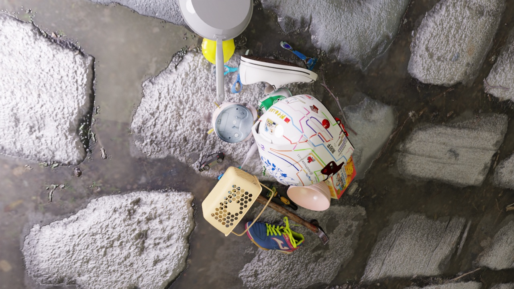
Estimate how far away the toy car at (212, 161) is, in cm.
110.3
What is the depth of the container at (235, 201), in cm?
113.0
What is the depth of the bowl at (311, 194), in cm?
124.7
